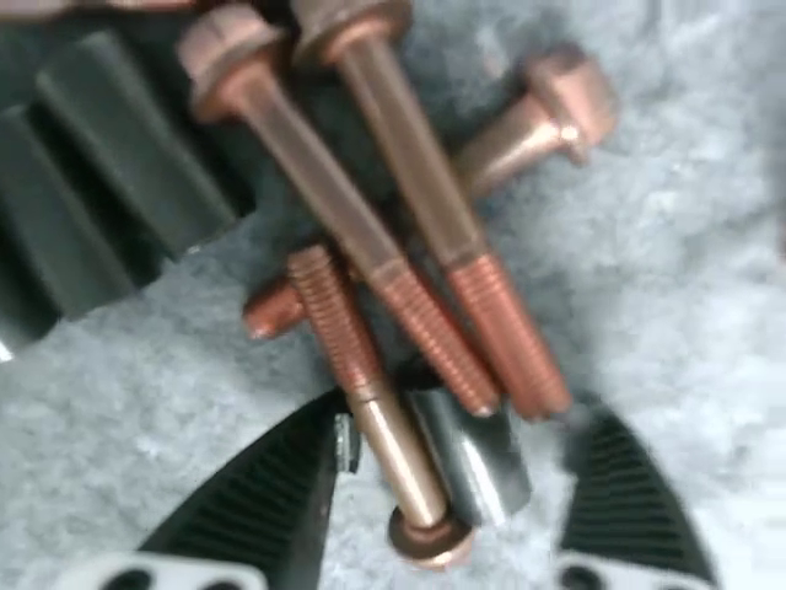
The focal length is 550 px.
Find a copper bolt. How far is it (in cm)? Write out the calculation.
Pixel: (426, 535)
Opposite edges: (293, 256), (445, 565)
Size in the image = √((445 - 293)² + (565 - 256)²) = 344 px
True size ≈ 6.7 cm
Distance from the camera = focal length · true size / size in the image = 550 · 6.7 / 344 = 10.7 cm
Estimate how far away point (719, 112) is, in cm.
9.3
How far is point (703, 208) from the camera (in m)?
0.100
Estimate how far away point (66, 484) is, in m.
0.123
